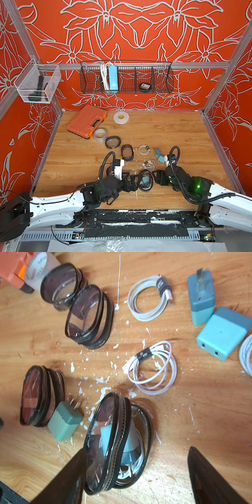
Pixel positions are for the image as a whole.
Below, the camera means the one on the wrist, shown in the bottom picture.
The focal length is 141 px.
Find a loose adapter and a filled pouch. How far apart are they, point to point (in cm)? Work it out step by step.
Loose adapter: at (64, 424), depth ≈ 21.8 cm
Filled pouch: at (118, 443), depth ≈ 13.8 cm
Offset in the image plane ≈ 9.5 cm
Depth offset = 21.8 − 13.8 = 8.0 cm
Distance = √(offset in the image plane² + depth offset²) = √(9.5² + 8.0²) = 12.4 cm
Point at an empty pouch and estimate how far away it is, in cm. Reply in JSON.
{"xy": [39, 396], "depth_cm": 23.1}
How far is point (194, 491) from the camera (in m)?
0.088
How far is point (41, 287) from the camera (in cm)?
32.1
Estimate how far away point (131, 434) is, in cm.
15.9
